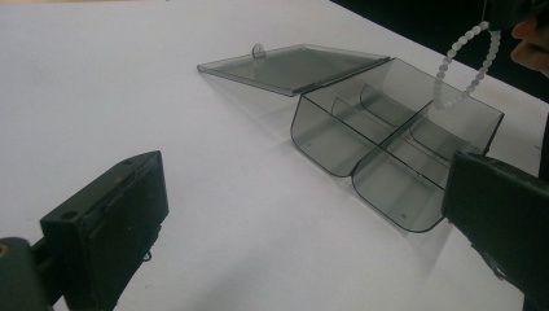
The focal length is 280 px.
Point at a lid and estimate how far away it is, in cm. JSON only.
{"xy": [290, 70], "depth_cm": 33.5}
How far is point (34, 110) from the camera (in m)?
0.19
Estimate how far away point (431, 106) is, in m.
0.31
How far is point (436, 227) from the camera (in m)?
0.20
